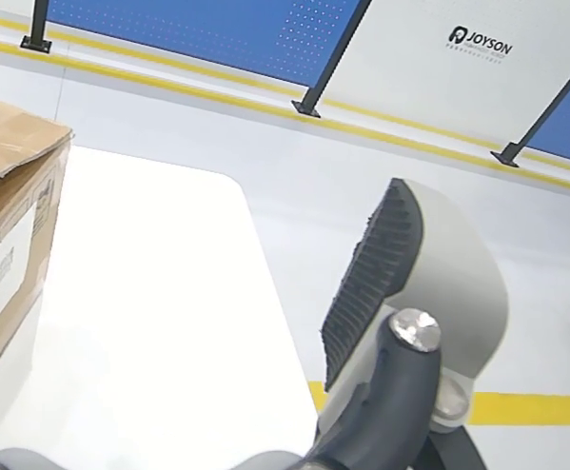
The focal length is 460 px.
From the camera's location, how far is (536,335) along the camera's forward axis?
1838 mm

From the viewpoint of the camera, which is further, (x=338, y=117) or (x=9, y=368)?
(x=338, y=117)

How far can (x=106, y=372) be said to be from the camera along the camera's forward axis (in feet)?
1.164

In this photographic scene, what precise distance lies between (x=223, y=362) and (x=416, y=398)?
345 millimetres

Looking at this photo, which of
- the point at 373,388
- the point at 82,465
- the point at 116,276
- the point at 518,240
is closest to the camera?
the point at 373,388

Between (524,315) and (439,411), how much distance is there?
1.989 m

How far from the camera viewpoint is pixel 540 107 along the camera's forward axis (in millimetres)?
2902

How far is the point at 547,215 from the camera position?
266.0 centimetres

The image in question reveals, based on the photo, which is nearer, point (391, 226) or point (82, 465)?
point (391, 226)

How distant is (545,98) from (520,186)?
1.749ft

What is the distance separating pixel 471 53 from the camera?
2546 mm

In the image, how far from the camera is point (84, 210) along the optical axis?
45.2cm

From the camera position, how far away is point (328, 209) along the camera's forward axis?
185.1cm

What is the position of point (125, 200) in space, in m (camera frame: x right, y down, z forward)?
(-0.172, -0.030, 0.489)

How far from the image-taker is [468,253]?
0.096 m

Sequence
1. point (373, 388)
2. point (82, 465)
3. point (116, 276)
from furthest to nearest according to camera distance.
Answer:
point (116, 276)
point (82, 465)
point (373, 388)

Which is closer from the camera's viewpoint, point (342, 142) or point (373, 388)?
point (373, 388)

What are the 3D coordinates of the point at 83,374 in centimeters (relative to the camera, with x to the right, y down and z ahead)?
(-15.0, 10.9, 34.5)

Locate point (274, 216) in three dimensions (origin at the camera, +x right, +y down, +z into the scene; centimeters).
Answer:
(-4.1, -4.9, 168.1)

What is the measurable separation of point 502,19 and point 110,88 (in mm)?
1971

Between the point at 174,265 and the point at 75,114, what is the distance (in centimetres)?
139.7

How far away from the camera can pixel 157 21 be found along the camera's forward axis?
196.3 centimetres

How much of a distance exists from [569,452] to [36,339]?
5.155ft
